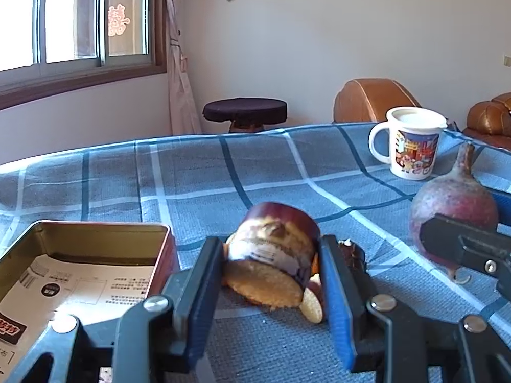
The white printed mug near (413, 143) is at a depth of 43 cm.
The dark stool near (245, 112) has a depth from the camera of 206 cm.
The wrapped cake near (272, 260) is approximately 3 cm in width.
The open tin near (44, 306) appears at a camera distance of 19 cm.
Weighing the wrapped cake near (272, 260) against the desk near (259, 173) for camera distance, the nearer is the wrapped cake.
